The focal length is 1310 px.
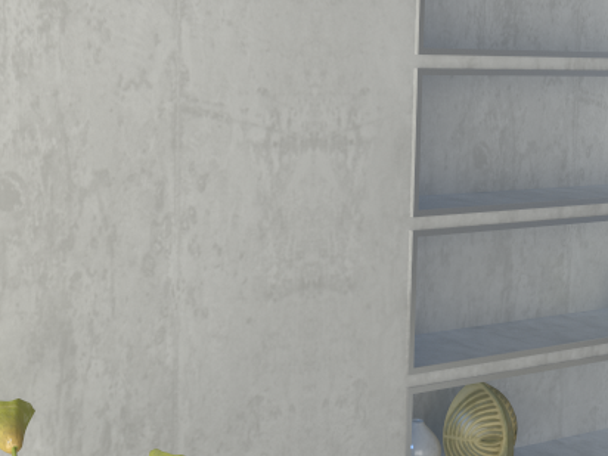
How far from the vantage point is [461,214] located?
210 cm

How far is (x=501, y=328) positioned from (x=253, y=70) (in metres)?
0.84

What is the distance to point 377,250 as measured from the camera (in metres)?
2.01

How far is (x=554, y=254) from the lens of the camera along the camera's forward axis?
2538 millimetres

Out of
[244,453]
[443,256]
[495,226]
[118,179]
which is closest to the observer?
[118,179]

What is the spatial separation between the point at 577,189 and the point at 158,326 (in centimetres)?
102

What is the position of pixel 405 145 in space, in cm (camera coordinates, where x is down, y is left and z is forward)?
(-13, -16, 201)

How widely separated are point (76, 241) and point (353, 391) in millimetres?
534

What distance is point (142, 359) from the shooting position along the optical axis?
5.88 feet

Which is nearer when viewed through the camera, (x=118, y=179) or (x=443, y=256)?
(x=118, y=179)

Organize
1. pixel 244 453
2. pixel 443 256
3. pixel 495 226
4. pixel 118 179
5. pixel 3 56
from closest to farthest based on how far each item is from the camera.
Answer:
pixel 3 56
pixel 118 179
pixel 244 453
pixel 495 226
pixel 443 256

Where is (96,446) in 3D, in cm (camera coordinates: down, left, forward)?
(29, 28, 177)

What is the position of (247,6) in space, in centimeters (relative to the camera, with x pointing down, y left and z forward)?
(-31, 8, 182)

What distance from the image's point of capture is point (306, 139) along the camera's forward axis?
191 cm

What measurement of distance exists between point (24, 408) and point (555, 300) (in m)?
1.34

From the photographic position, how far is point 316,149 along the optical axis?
6.29 feet

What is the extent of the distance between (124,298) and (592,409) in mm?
1243

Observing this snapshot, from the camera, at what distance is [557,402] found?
2.59 meters

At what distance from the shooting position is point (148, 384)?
5.91 ft

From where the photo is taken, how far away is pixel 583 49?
252 centimetres

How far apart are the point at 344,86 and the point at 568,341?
70 centimetres

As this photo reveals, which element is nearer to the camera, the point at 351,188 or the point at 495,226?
the point at 351,188

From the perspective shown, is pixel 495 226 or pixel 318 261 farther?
pixel 495 226
